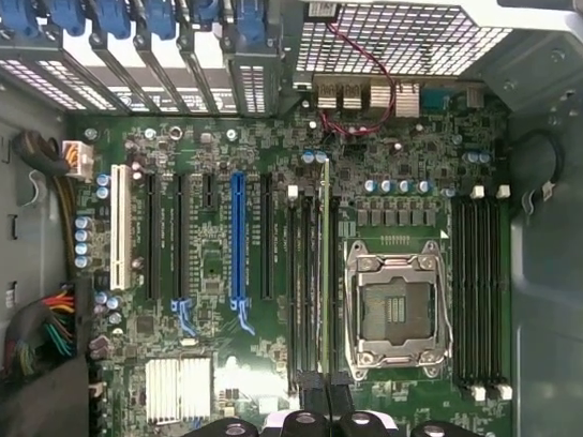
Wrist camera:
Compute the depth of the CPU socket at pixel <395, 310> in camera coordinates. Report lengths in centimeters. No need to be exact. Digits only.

31

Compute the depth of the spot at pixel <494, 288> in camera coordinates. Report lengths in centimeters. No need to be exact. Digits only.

31

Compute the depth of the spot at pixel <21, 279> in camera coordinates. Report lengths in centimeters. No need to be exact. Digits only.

25

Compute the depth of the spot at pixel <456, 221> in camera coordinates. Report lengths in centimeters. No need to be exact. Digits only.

32

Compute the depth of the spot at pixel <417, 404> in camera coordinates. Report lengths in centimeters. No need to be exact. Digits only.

31

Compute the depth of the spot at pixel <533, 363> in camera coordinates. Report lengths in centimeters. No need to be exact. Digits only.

29

